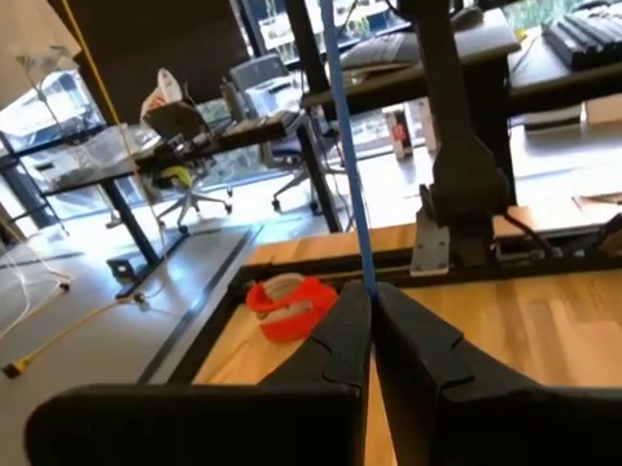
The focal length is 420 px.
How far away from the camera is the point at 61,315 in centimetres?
286.8

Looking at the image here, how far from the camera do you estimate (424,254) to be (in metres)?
0.584

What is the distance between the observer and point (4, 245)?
14.157 feet

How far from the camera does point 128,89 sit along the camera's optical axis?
11.341 ft

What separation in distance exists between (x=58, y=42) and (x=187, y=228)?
73.27 inches

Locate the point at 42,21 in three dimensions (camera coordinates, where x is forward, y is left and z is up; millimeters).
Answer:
(3440, 2171, 1712)

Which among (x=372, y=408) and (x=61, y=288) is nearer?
(x=372, y=408)

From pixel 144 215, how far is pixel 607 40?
3.408 metres

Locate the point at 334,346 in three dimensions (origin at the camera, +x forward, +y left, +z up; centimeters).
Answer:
(7.1, -0.4, -1.9)

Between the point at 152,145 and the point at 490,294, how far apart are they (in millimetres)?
2264

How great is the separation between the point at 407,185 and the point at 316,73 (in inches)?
81.05

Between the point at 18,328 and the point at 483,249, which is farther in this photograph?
the point at 18,328

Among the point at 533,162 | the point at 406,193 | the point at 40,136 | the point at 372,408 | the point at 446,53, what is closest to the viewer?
the point at 372,408

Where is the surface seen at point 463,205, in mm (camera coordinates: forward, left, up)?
(502, -185, 34)

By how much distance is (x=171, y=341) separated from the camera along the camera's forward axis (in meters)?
2.198

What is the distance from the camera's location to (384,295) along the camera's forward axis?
0.317 ft

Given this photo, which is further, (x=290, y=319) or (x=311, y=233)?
(x=311, y=233)

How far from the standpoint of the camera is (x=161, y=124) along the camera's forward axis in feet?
7.608

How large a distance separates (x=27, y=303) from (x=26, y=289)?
322 mm

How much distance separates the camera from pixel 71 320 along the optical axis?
9.061ft

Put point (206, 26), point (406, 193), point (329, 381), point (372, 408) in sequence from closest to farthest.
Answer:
point (329, 381) → point (372, 408) → point (406, 193) → point (206, 26)

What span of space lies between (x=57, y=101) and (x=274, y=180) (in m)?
2.028

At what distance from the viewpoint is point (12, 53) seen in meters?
3.576
